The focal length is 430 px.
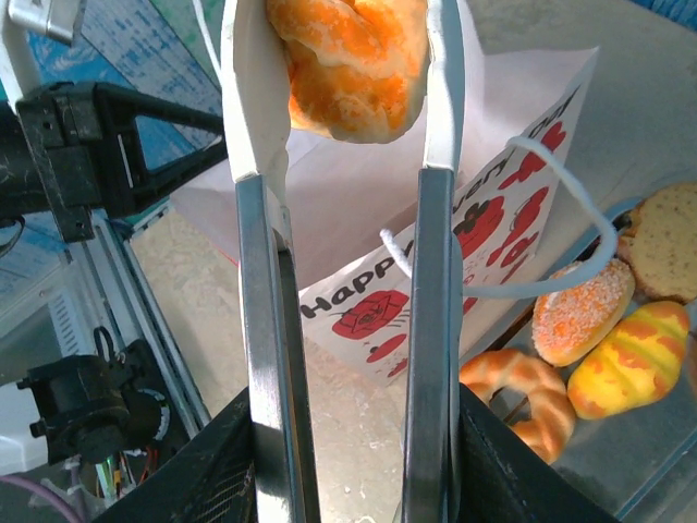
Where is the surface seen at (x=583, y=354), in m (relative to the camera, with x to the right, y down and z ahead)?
(0.205, 0.084, 0.370)

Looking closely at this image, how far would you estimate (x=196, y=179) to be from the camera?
0.264 meters

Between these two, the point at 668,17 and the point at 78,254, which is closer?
the point at 668,17

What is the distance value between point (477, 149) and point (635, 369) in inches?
8.79

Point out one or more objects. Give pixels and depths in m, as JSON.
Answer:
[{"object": "bag", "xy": [479, 226], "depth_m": 0.267}, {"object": "brown slice", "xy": [664, 223], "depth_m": 0.387}]

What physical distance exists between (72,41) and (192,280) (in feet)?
1.272

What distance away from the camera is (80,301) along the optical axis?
60.1cm

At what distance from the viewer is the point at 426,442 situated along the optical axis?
3.00 inches

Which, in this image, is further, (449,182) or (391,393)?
(391,393)

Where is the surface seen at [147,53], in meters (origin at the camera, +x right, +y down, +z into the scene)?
(-0.241, -0.245, 0.506)

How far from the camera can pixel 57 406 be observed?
0.366 metres

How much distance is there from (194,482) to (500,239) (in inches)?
11.46

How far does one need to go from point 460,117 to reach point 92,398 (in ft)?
1.359

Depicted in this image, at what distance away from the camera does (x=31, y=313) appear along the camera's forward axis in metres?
0.618

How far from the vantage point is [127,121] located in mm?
216

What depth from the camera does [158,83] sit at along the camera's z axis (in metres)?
0.539

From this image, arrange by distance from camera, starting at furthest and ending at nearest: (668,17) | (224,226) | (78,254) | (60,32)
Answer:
(78,254)
(668,17)
(224,226)
(60,32)

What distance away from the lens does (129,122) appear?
21.6 cm
